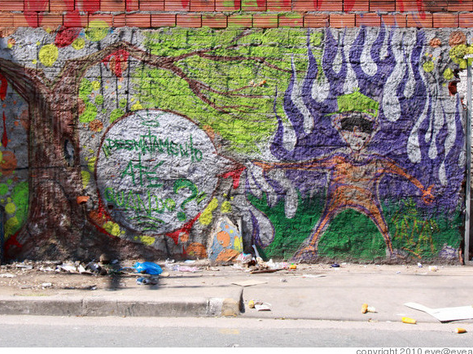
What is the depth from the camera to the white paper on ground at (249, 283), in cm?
573.2
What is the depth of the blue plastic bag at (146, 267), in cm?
612.1
